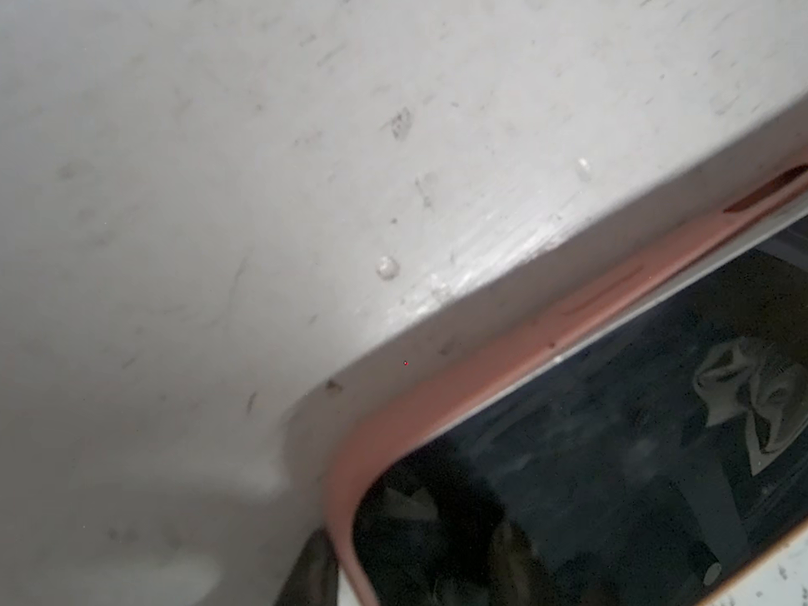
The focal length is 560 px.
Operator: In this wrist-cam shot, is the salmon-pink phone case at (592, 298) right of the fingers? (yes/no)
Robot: yes
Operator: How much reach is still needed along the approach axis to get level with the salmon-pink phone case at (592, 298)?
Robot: 1.6 cm
